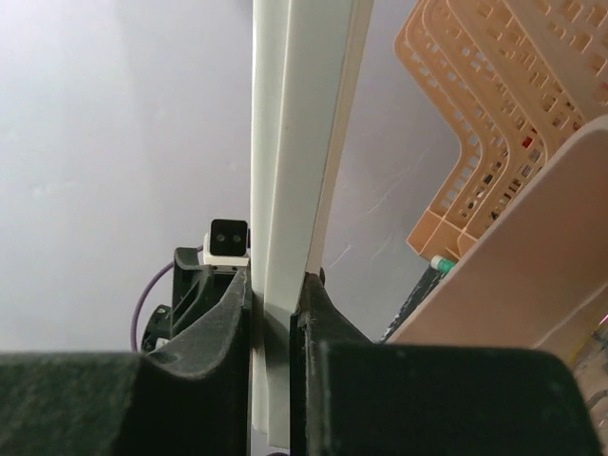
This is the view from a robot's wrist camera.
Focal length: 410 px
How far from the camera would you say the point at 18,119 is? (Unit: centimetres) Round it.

Maybe 76 cm.

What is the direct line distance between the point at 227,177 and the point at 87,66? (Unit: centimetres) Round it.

Somewhere around 32 cm.

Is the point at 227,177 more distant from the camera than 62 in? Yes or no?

No.

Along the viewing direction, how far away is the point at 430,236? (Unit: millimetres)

Close to 632 mm.

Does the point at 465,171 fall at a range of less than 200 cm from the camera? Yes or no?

Yes.

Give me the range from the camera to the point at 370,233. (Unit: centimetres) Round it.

That's 80 cm.

